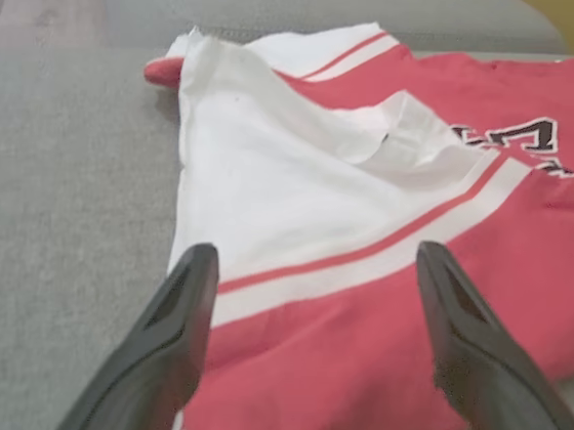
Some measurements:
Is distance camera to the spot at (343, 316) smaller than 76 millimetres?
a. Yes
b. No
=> b
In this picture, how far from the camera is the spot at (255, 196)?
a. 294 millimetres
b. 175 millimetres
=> b
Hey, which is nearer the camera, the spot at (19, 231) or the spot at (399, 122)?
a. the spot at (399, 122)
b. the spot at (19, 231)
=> b
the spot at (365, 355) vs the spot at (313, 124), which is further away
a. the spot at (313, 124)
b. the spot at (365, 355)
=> a
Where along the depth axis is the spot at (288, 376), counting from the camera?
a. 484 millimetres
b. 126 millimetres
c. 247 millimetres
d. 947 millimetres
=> b
